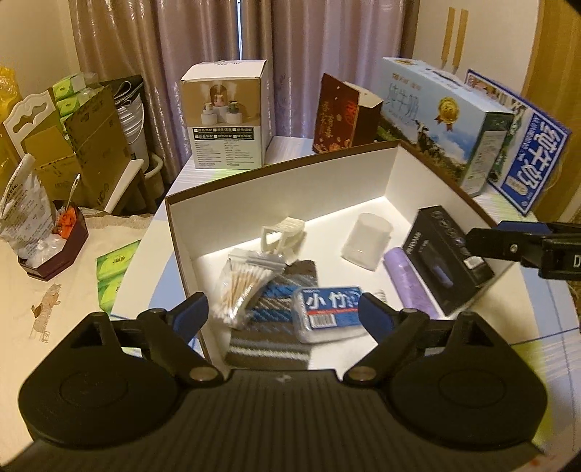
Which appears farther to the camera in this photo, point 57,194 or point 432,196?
point 57,194

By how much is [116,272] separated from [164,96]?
1.090m

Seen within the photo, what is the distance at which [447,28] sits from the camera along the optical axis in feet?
2.037

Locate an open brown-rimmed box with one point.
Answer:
[275,168]

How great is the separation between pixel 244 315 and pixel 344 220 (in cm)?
22.3

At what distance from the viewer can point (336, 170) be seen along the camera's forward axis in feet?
1.180

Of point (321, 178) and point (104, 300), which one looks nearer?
point (321, 178)

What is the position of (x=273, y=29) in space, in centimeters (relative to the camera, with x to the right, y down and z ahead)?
(-4.7, -94.7, 101.7)

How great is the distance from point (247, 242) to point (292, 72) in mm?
1111

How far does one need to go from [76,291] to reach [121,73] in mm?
1297

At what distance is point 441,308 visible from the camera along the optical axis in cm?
30.3

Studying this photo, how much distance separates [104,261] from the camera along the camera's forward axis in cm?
56.7

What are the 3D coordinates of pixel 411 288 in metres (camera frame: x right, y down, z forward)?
(0.164, 0.074, 0.313)

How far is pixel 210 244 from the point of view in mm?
355

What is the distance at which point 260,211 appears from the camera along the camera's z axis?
353 millimetres

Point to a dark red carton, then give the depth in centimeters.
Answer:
(341,114), 42.5 centimeters

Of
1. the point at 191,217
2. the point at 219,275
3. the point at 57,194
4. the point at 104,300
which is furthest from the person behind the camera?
the point at 57,194

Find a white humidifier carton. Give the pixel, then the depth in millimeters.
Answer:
[227,116], 417 millimeters

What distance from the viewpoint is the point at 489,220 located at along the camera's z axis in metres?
0.265

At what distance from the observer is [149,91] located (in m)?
1.175
